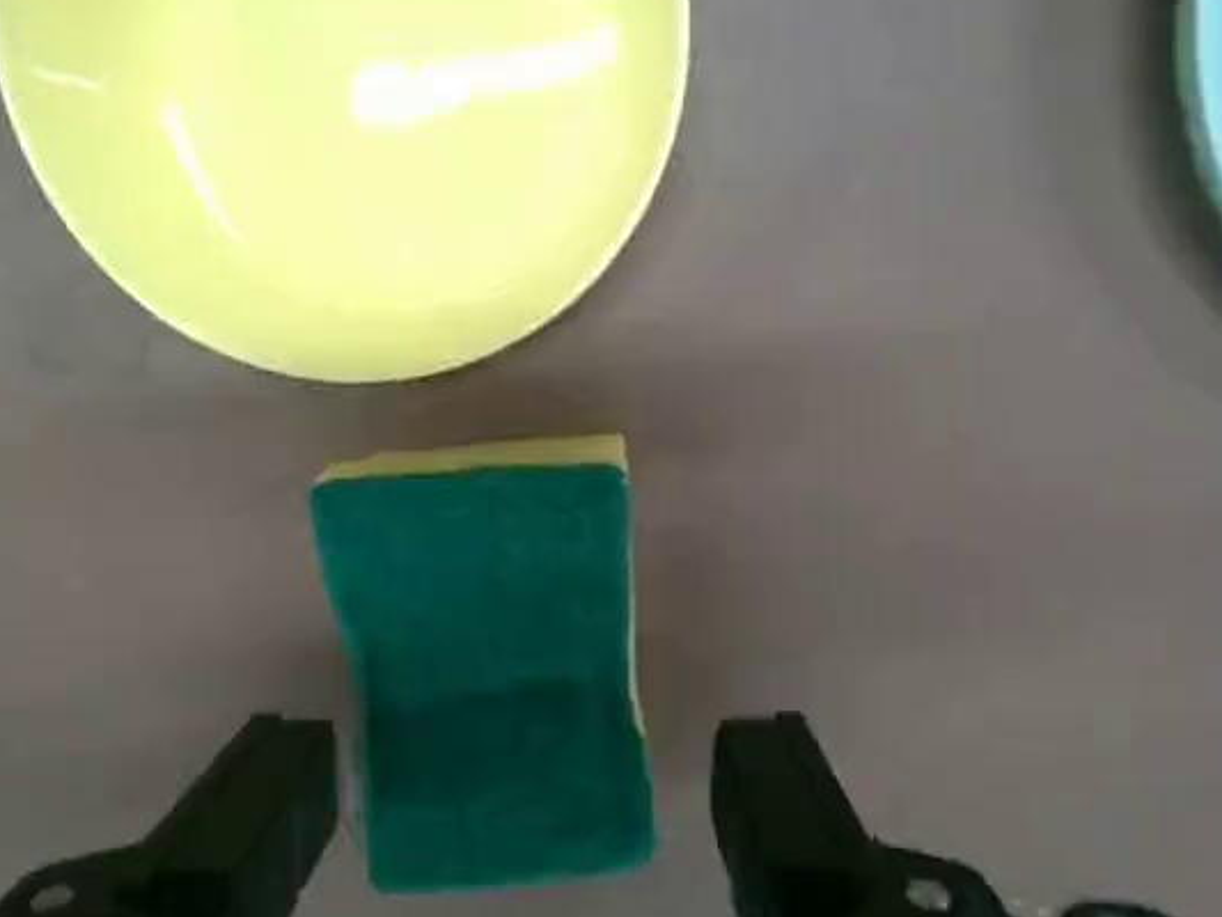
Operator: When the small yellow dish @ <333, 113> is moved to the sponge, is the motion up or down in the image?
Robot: Down.
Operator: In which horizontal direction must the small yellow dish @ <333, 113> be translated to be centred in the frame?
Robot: Right.
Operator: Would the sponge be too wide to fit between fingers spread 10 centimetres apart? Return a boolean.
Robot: False
